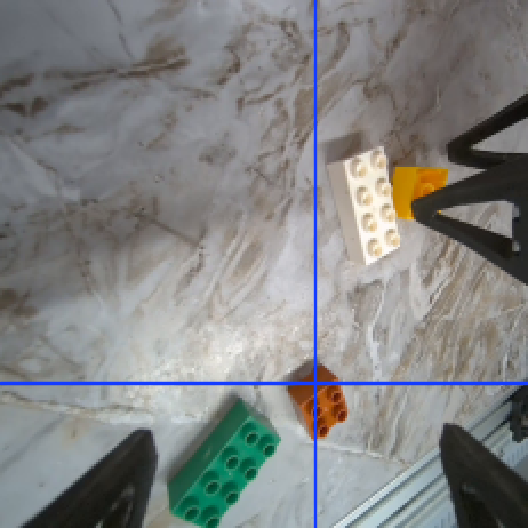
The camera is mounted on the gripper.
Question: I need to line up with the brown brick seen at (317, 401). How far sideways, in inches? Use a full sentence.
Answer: With respect to the gripper tips, the lateral displacement of the brown brick seen at (317, 401) is 0.5 inches right.

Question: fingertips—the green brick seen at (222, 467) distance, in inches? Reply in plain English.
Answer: Straight-line range from the fingertips to the green brick seen at (222, 467): 4.2 inches.

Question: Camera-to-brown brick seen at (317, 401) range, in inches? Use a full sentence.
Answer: The distance from the camera to the brown brick seen at (317, 401) is 7.8 inches.

